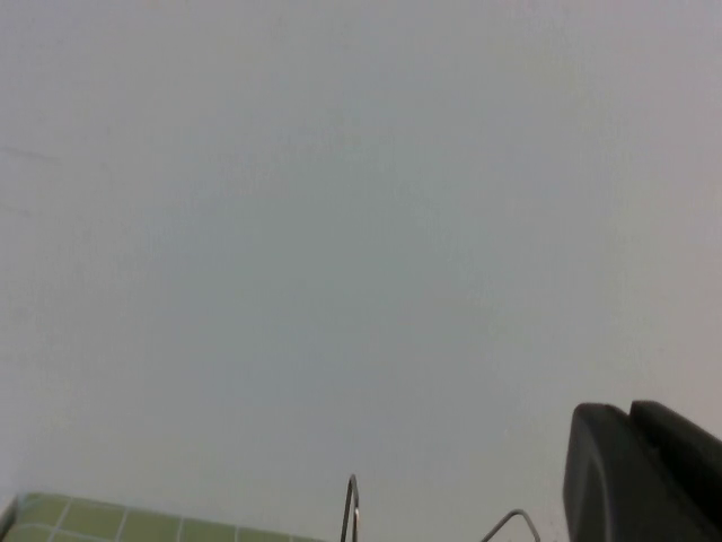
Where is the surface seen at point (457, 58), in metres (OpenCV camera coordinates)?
(0.073, -0.161, 0.496)

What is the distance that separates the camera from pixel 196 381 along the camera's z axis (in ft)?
1.925

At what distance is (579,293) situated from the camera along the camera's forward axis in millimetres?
562

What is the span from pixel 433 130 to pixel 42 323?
354 mm

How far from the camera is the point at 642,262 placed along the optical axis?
55.3 centimetres

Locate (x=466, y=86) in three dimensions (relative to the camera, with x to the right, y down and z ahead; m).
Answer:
(0.081, -0.143, 0.503)

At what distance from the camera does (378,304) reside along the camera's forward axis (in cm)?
56.4

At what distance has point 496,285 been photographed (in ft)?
1.833

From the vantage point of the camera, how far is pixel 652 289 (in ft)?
1.842

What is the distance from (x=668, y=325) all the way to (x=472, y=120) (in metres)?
0.243

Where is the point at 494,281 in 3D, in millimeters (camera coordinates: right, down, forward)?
(113, 1, 558)

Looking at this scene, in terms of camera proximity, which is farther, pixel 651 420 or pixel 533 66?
pixel 533 66

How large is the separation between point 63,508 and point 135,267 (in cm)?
24.8

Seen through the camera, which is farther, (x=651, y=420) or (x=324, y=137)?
(x=324, y=137)

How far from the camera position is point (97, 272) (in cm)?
55.0

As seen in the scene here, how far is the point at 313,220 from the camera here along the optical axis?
53.8 cm

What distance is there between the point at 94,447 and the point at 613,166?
1.632 ft

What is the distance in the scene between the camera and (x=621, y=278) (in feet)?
1.830

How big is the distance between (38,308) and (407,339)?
304 mm

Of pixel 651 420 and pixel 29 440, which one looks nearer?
pixel 651 420

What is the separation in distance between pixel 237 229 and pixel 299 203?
0.054m
